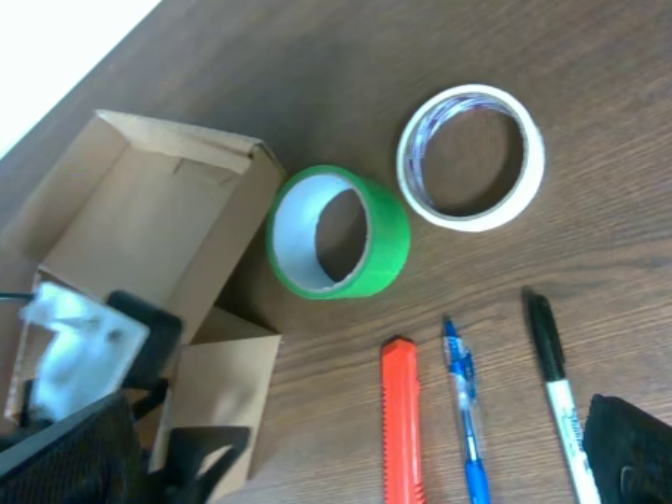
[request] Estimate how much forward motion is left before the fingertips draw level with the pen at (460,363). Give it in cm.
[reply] 17.8 centimetres or so.
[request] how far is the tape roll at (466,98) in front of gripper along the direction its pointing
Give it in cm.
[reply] 25.1 centimetres more.
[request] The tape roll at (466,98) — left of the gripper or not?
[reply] no
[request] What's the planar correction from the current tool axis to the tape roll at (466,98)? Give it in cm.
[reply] You'd move 6.4 centimetres right and 2.8 centimetres up.
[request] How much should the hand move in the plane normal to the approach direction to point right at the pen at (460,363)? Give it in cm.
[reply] You'd move 6.0 centimetres right and 12.8 centimetres down.
